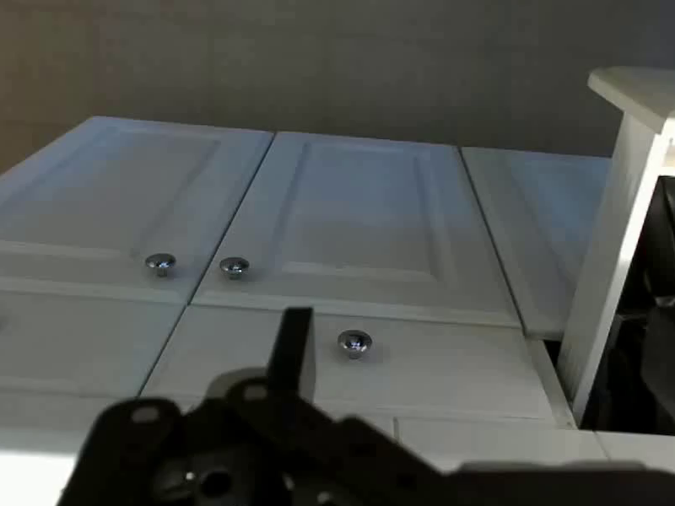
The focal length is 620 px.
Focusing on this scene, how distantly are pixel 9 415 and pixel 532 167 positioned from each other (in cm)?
89.3

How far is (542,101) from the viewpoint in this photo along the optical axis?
119.0cm

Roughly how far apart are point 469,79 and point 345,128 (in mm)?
262

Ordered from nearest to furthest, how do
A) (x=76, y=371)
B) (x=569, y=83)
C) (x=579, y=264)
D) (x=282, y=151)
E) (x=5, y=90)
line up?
(x=76, y=371)
(x=579, y=264)
(x=282, y=151)
(x=569, y=83)
(x=5, y=90)

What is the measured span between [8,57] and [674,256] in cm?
126.1

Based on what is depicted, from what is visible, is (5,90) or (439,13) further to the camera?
(5,90)

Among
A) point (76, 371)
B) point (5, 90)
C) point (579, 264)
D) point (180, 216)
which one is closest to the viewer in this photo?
point (76, 371)

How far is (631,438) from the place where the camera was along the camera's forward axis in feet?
1.52

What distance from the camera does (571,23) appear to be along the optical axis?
1.13 metres

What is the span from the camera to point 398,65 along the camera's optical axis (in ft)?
3.91

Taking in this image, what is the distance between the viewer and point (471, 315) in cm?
62.5

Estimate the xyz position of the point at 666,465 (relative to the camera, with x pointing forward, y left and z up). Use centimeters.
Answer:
(44.1, -24.0, -15.6)

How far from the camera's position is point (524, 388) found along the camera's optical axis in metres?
0.52

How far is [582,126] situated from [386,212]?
1.884 feet

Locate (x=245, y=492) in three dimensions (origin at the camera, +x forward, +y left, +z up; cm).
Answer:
(11.7, 1.7, -4.5)

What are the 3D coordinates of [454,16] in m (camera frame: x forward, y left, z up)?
(1.142, -0.218, 0.441)

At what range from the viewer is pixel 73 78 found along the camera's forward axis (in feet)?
4.16

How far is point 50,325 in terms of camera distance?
57.5 cm

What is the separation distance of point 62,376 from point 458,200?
603 mm

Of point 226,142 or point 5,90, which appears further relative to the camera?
point 5,90

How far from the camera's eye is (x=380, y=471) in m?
0.09

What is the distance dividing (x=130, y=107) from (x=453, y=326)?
3.083 ft

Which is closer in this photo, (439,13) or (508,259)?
(508,259)
